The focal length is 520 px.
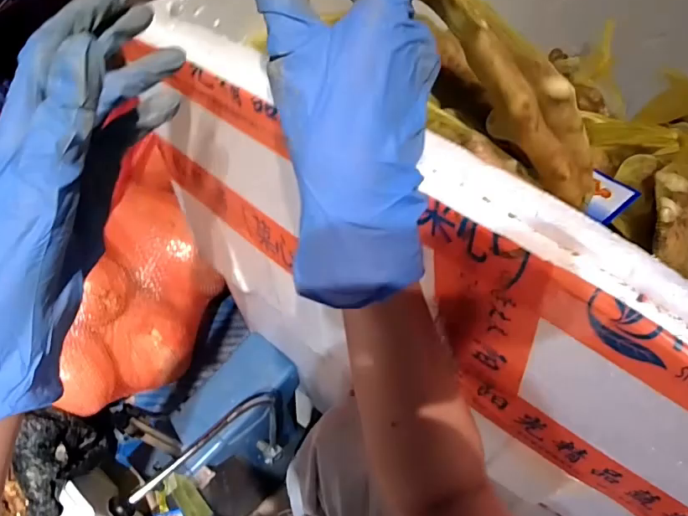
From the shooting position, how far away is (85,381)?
648 millimetres

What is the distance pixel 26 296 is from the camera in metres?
0.171

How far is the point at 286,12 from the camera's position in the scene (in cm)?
17.8

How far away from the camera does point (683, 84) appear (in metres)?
0.318

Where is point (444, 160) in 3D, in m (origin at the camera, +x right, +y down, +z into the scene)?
(0.046, -0.044, 0.229)

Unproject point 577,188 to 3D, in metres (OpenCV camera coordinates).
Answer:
(0.125, -0.033, 0.253)

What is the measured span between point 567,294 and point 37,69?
0.237m

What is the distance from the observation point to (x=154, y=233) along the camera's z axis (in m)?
0.734

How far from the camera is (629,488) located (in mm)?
259

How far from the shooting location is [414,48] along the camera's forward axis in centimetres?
18.7

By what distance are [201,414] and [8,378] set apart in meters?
0.556

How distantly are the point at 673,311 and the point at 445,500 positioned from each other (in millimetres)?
176

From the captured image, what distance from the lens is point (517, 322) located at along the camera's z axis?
9.19 inches

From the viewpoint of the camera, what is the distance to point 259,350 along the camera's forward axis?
0.749 metres

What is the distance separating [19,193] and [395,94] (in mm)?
144

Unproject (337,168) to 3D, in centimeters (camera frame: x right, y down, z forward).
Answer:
(-0.2, -3.2, 18.3)

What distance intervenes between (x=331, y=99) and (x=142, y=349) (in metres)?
0.666

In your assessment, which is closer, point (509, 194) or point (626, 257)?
point (626, 257)

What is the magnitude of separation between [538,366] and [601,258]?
0.075m
